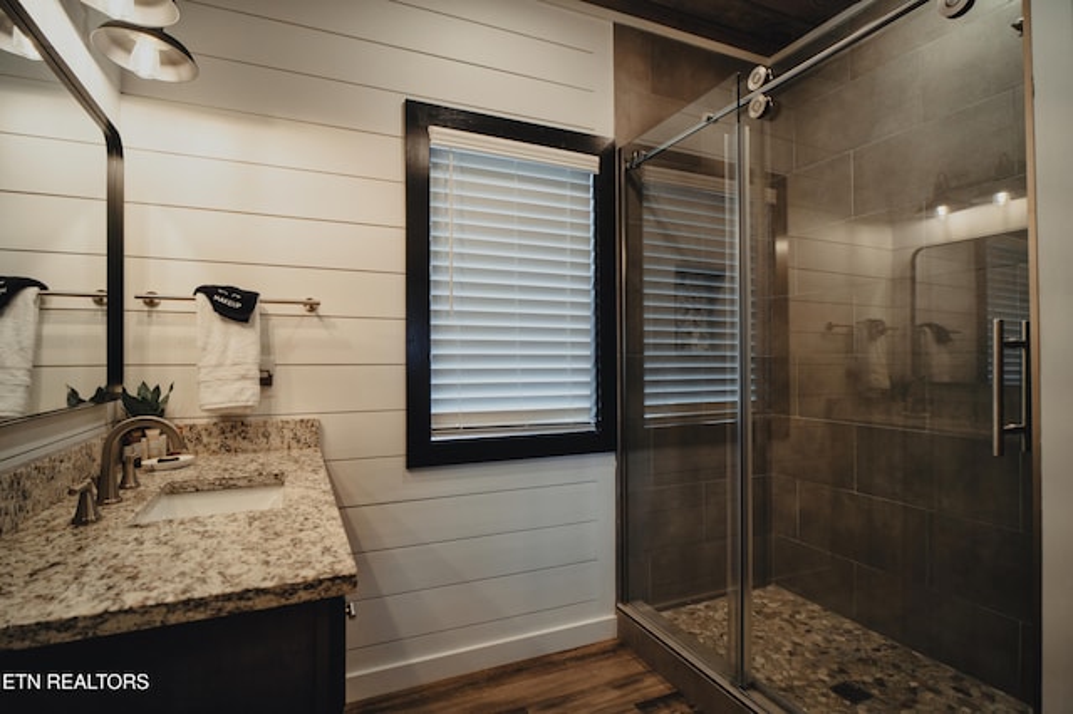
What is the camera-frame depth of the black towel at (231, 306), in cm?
154.8
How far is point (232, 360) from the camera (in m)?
1.537
